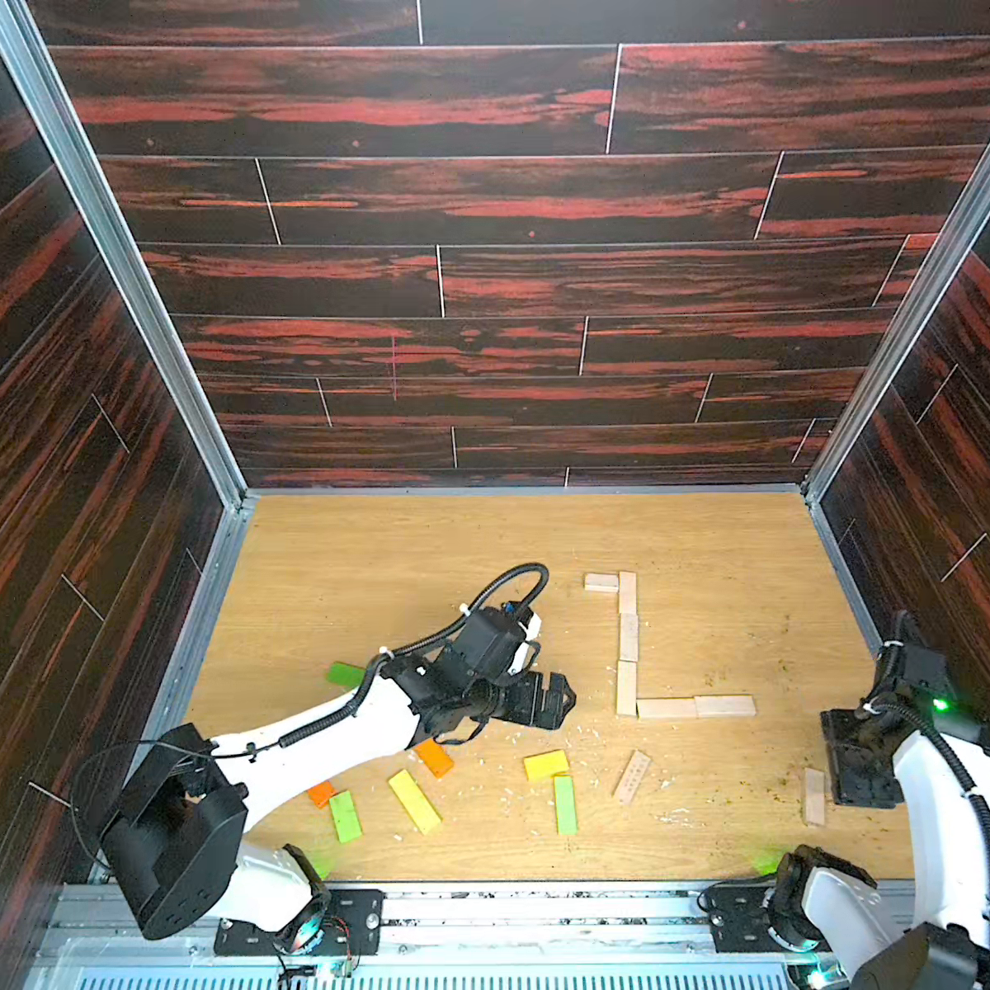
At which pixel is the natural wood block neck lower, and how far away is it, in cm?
(629, 629), 100.6 cm
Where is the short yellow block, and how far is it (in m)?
(549, 765), 0.866 m
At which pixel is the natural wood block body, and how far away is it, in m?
(627, 670), 0.960 m
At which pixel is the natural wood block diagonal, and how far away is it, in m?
(663, 708), 0.915 m
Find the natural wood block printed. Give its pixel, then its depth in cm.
(634, 776), 85.2 cm
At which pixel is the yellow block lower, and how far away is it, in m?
(407, 790), 0.844 m
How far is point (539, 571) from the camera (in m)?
0.673
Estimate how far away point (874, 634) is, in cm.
106.8
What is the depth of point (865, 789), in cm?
68.1
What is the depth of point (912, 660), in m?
0.624
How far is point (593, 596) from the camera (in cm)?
105.6
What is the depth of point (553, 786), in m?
0.846
